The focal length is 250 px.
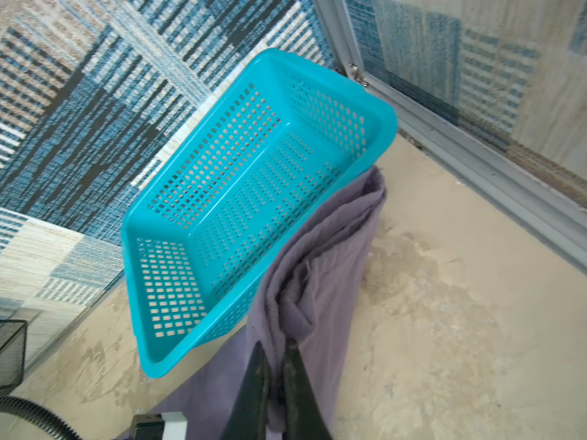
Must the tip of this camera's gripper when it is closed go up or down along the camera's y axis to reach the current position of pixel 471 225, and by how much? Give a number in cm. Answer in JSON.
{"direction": "up", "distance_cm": 4.5}

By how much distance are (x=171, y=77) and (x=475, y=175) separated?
420 mm

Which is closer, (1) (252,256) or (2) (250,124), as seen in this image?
(1) (252,256)

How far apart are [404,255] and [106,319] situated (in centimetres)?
58.0

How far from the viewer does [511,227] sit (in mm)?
246

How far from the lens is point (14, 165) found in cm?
33.2

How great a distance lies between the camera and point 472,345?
0.753 feet

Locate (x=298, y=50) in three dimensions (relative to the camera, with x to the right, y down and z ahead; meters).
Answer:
(0.006, -0.264, 0.413)

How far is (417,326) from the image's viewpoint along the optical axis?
251 millimetres

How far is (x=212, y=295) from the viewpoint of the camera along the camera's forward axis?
1.240 feet

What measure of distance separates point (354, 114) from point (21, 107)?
428mm

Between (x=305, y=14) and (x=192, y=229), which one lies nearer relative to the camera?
(x=305, y=14)

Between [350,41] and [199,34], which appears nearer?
[199,34]

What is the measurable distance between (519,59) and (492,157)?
12.4 centimetres

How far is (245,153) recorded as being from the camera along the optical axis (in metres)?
0.423

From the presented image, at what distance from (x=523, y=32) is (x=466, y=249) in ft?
0.548

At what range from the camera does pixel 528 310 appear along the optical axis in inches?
8.73

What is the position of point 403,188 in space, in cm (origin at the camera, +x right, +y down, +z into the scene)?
(12.7, -3.5, 30.3)

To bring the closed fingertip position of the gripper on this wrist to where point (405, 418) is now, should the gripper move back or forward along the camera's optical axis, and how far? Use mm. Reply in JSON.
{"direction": "forward", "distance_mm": 136}

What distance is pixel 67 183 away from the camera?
0.381 metres

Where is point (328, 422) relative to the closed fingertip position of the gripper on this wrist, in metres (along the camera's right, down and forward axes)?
(0.041, 0.137, 0.154)

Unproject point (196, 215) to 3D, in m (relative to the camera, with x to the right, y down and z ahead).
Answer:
(-0.178, -0.007, 0.439)

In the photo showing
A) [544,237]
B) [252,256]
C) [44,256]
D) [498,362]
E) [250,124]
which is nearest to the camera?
[498,362]

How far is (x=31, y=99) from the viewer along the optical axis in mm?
298

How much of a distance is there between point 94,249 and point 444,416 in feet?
1.999

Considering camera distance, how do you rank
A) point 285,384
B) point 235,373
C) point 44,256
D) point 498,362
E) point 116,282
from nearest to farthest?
point 285,384
point 498,362
point 235,373
point 44,256
point 116,282

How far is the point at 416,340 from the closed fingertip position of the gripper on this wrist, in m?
0.205
